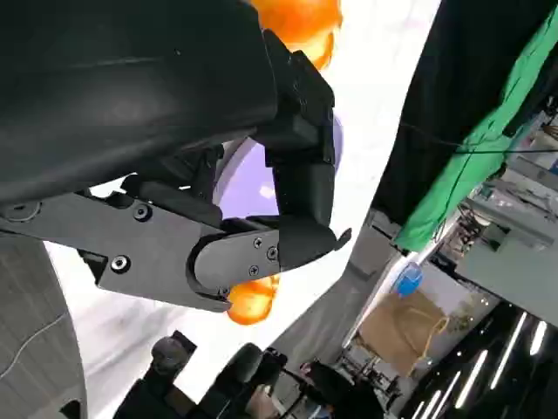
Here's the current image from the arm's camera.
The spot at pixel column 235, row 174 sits 285 mm from the camera.
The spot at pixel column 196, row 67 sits 70 mm from the camera.
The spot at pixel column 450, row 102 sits 717 mm from the camera.
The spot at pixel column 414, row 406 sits 4899 mm from the camera.
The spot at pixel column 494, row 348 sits 4583 mm from the camera.
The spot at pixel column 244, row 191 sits 343 mm from the camera.
